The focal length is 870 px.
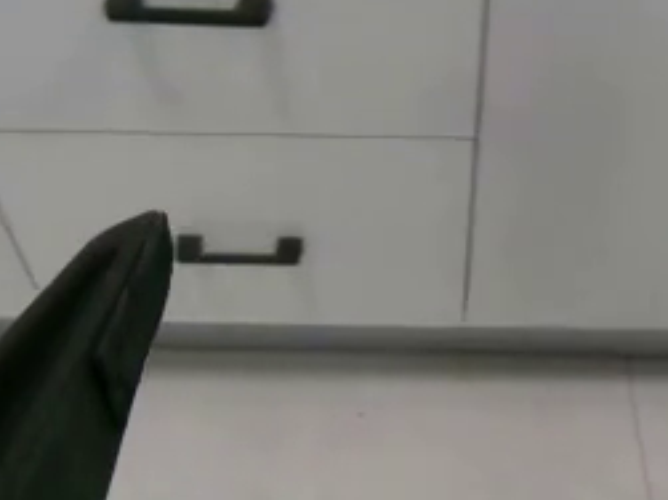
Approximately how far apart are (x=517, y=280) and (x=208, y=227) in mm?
249

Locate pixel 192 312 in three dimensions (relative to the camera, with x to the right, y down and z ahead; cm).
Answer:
(-11.7, 5.5, 77.5)

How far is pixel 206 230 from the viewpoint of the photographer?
70.3cm

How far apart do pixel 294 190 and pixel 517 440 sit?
0.322m

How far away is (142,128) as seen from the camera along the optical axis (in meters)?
0.638

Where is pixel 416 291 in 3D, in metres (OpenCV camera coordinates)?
(0.071, 0.036, 0.733)

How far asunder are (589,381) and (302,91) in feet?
1.384

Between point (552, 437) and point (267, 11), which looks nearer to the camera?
point (267, 11)

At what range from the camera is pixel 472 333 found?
831mm

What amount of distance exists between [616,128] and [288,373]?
1.342 ft

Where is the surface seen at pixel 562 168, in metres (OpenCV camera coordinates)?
(0.166, -0.058, 0.624)

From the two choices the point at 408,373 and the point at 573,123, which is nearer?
the point at 573,123

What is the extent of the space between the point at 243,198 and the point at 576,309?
291mm

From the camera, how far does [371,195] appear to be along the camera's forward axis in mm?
662

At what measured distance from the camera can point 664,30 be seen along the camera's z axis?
1.768ft

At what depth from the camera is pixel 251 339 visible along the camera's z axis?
87.1 cm

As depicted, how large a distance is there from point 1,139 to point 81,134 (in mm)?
59

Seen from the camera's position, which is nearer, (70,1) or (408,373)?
(70,1)

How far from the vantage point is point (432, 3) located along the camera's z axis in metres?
0.545

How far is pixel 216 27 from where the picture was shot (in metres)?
0.576

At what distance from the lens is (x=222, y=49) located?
0.586 metres
